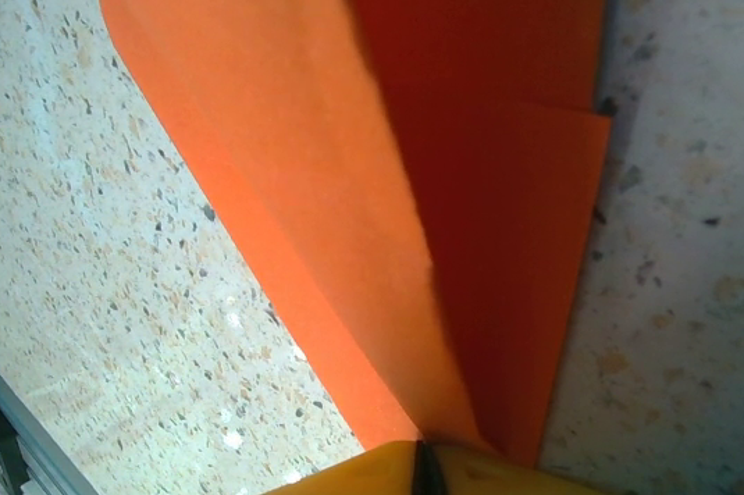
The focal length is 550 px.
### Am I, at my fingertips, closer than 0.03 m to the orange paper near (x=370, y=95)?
no

